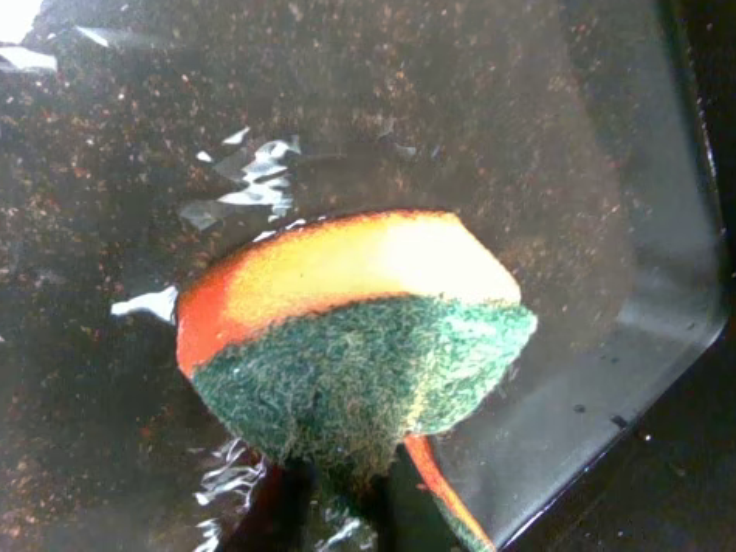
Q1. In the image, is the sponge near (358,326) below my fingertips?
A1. no

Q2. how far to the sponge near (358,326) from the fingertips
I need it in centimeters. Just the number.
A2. 2.9

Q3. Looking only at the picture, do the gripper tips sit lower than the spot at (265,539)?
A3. no

